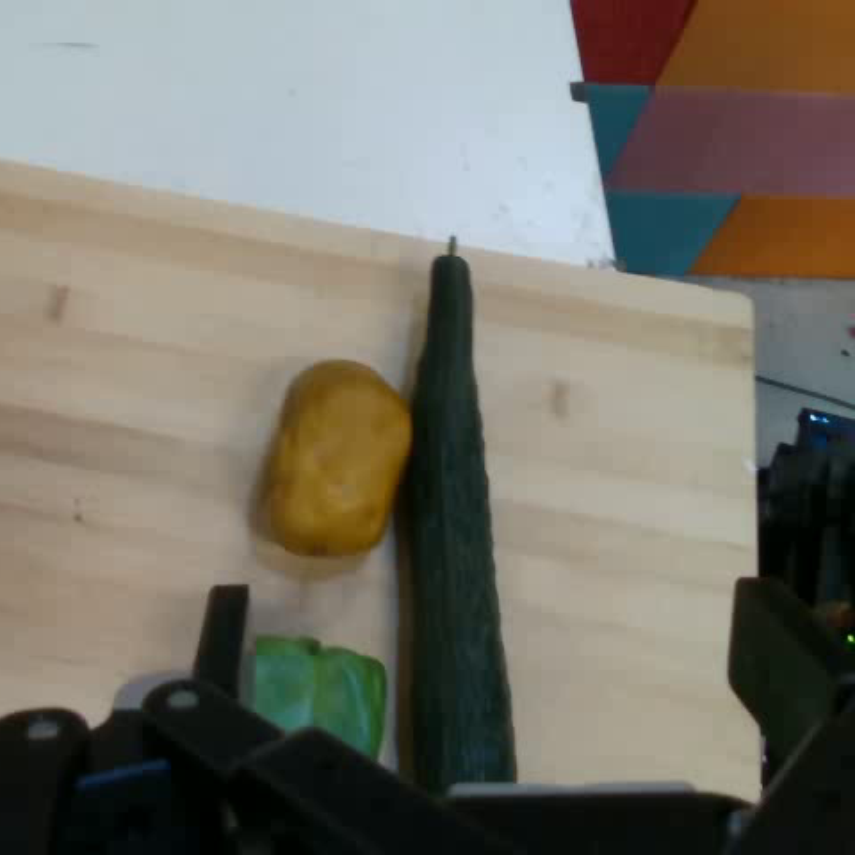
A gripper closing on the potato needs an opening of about 0.056 m.
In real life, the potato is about 0.088 m long.
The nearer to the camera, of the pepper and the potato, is the pepper.
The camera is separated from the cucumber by 0.439 m.
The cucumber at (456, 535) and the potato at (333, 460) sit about 0.059 m from each other.
